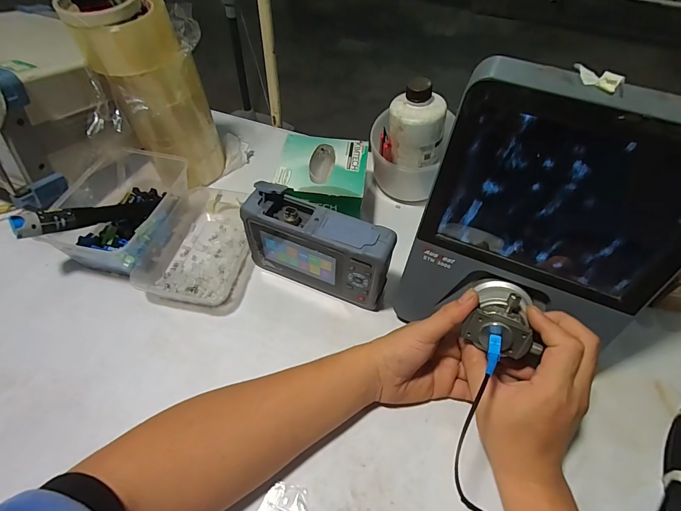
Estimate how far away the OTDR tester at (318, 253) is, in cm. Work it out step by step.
Endpoints: (240, 214), (387, 273)
Actual size ≈ 18.7 cm
Apparent size = √((387 − 240)² + (273 − 214)²) = 158 px
Focal length ≈ 360 px
Distance from the camera = focal length × actual size / apparent size = 360 × 18.7 / 158 = 42.6 cm
